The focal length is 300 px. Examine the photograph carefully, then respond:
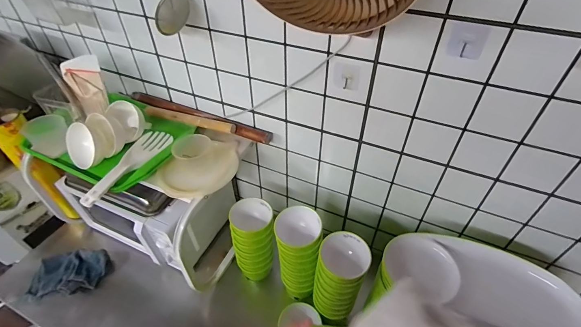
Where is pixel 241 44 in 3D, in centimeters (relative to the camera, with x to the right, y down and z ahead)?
(-11.6, -28.4, 72.8)

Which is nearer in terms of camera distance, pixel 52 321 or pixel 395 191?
pixel 395 191

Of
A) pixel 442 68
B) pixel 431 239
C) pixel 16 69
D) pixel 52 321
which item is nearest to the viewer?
pixel 442 68

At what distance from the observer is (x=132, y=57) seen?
0.968 metres

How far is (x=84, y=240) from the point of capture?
108.4 cm

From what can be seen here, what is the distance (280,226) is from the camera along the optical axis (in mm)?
734

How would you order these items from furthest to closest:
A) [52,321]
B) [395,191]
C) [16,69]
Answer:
[16,69] → [52,321] → [395,191]

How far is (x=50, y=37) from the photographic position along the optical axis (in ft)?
3.632

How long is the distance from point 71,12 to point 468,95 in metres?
1.074

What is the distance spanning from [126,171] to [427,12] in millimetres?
730

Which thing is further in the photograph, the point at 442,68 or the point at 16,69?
the point at 16,69

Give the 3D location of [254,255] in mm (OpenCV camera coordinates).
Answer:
(-98, 250, 834)

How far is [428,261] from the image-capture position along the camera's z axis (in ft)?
2.098

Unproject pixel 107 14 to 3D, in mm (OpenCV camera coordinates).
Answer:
(-521, -426, 881)

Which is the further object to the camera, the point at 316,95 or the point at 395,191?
the point at 395,191

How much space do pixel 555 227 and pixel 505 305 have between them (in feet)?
0.777

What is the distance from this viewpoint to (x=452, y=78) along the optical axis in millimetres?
566

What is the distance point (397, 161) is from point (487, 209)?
237mm

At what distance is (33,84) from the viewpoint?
42.33 inches

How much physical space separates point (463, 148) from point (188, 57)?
2.389ft

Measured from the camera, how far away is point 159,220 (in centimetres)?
82.5

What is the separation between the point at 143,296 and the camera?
93.8 centimetres

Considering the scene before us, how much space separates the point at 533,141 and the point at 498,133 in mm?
63
